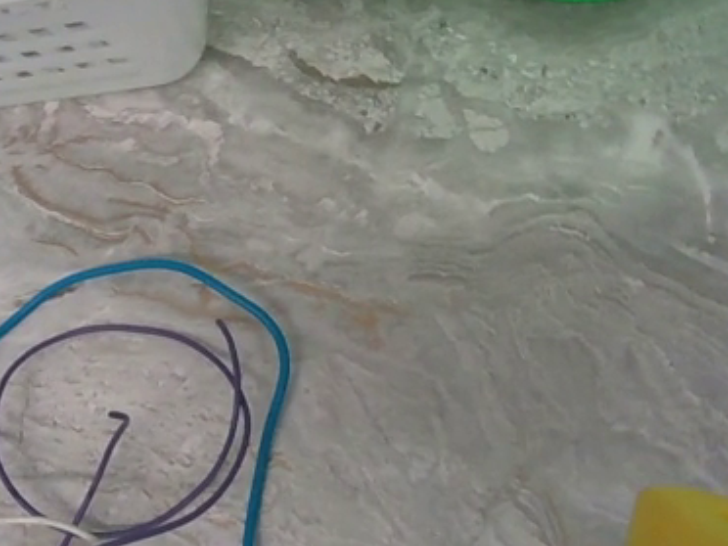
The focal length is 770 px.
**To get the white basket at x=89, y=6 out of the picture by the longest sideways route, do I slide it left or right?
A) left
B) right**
B

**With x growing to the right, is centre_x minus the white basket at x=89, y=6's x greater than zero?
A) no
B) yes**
B

